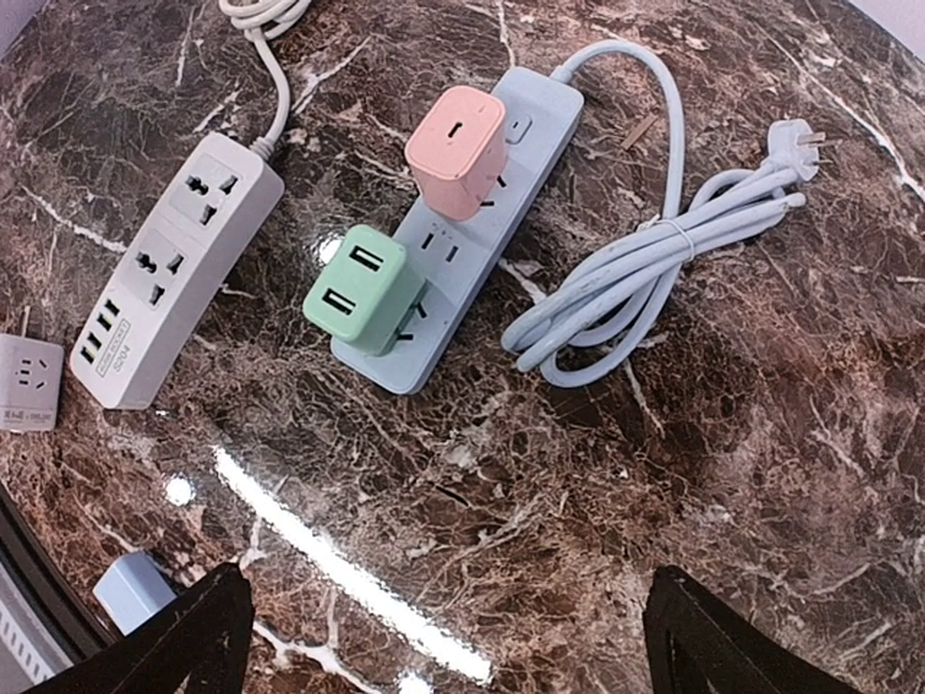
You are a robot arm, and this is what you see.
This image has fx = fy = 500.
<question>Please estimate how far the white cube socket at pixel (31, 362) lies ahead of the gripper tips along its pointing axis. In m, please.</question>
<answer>Approx. 0.141 meters.</answer>
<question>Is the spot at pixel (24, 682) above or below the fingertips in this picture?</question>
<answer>The spot at pixel (24, 682) appears below the fingertips in the picture.</answer>
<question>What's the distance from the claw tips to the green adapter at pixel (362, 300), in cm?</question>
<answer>Roughly 10.6 centimeters.</answer>
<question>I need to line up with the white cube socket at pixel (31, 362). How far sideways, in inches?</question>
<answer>Approximately 10.2 inches to the left.</answer>
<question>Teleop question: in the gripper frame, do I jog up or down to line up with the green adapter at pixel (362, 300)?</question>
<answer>The gripper should go up.</answer>
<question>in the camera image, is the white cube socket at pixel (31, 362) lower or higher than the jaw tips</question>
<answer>In the camera image, the white cube socket at pixel (31, 362) appears higher than the jaw tips.</answer>
